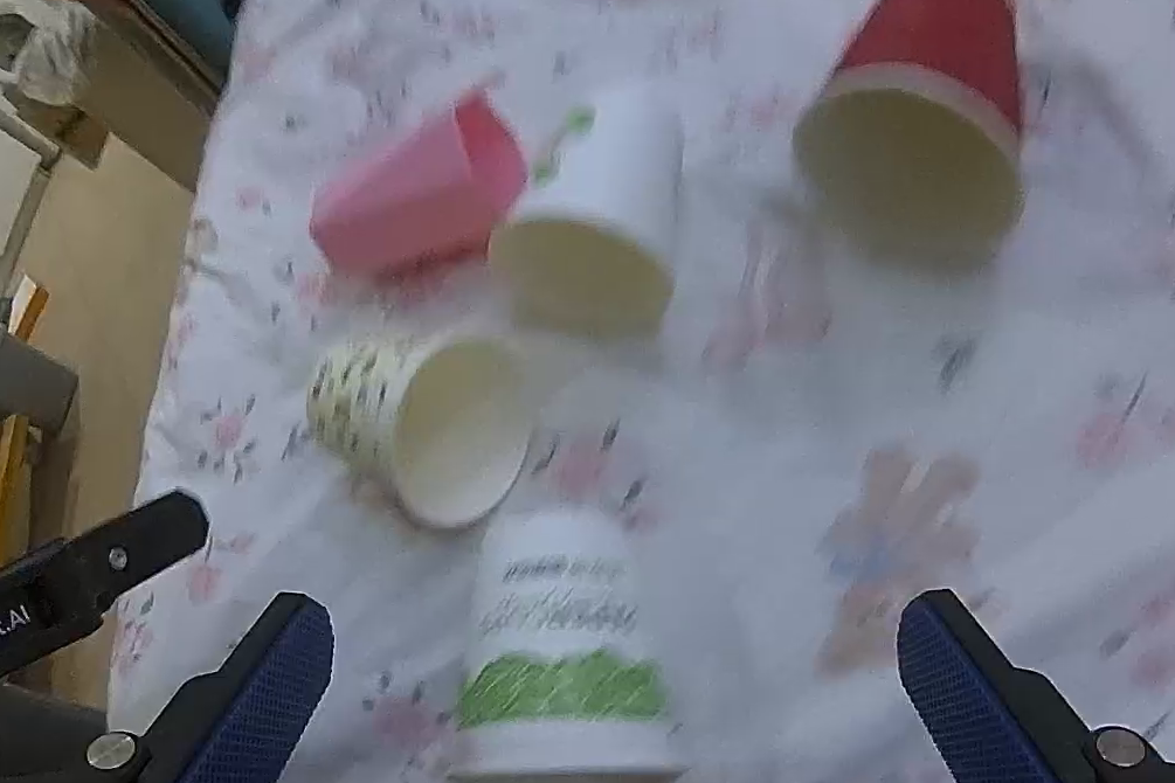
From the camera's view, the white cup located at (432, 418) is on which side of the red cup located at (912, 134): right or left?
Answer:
left
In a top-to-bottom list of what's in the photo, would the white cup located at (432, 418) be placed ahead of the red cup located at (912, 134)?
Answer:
no
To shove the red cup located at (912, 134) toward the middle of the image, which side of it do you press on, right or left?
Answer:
right
